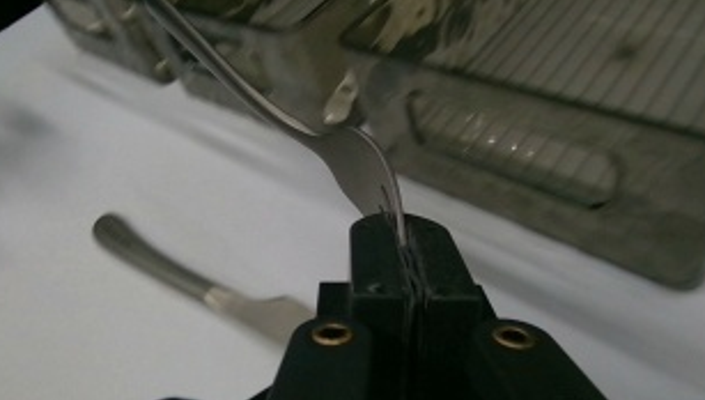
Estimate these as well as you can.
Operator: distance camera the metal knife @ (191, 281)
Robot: About 23.9 cm
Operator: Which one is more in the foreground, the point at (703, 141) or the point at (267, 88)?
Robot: The point at (703, 141)
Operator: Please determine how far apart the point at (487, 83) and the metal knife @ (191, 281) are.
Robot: About 16.2 cm
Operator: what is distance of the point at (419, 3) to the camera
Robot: About 24.3 cm
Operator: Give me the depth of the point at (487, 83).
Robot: About 17.0 cm
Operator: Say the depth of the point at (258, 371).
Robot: About 20.4 cm
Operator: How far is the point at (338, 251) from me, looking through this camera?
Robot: About 23.3 cm
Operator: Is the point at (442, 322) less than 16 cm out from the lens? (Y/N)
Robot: Y
